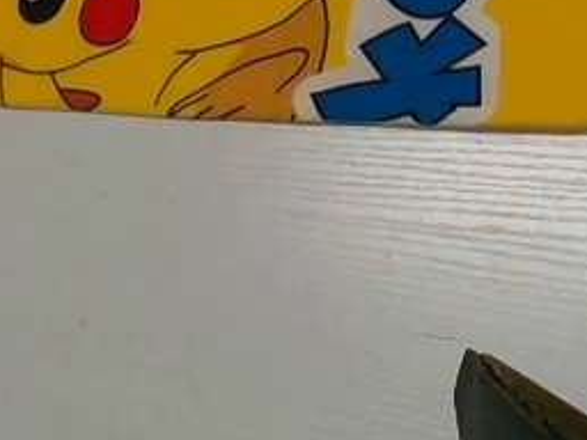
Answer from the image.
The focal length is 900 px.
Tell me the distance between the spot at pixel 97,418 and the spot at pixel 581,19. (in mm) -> ~272 millimeters
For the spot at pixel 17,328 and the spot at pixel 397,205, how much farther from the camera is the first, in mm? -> Close to 57 millimeters.
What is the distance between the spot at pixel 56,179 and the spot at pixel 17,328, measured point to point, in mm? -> Straight line: 76 millimeters.
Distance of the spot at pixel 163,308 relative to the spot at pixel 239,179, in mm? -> 68 millimeters
